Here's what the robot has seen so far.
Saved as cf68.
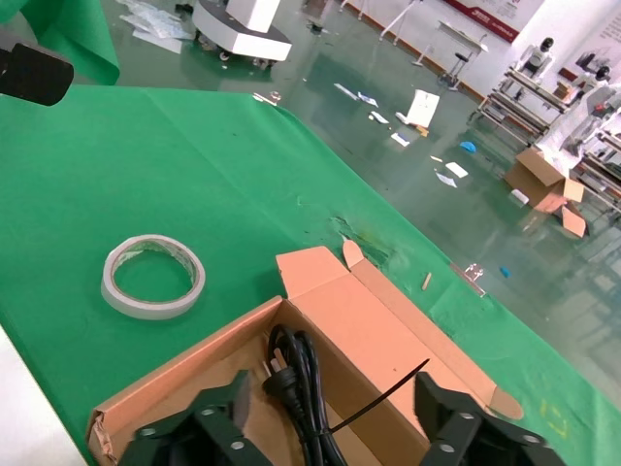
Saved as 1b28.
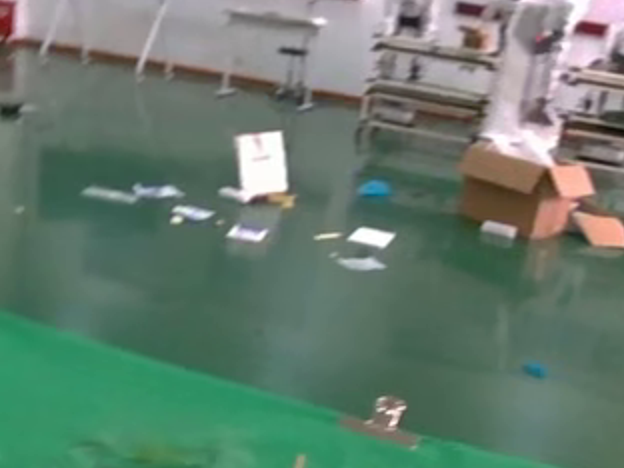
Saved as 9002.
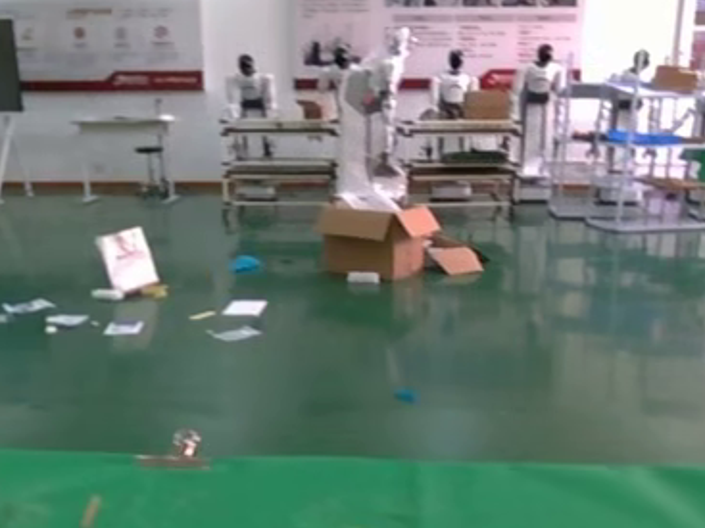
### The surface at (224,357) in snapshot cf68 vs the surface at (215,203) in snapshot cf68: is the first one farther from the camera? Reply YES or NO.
NO

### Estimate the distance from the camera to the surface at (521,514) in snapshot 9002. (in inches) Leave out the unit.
25.7

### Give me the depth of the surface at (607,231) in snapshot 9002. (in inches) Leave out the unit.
248.7

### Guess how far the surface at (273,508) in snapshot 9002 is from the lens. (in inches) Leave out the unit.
26.3

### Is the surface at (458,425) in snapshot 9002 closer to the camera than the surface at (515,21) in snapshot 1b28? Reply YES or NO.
YES

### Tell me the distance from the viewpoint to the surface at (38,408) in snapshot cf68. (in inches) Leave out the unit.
9.8

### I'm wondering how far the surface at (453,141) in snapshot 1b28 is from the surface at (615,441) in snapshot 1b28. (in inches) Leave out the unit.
182.6

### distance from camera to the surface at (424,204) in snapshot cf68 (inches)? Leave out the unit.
111.8

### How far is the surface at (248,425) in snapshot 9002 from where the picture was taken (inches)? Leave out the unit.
108.1

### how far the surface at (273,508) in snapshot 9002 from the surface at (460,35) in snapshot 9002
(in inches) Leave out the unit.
282.8

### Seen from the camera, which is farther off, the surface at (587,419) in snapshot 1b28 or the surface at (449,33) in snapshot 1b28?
surface at (449,33) in snapshot 1b28

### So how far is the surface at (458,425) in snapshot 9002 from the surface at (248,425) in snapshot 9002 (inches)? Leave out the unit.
30.8

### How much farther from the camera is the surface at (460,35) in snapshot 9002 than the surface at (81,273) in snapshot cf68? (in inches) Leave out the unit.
276.2

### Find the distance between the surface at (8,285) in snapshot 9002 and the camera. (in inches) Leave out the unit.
176.1

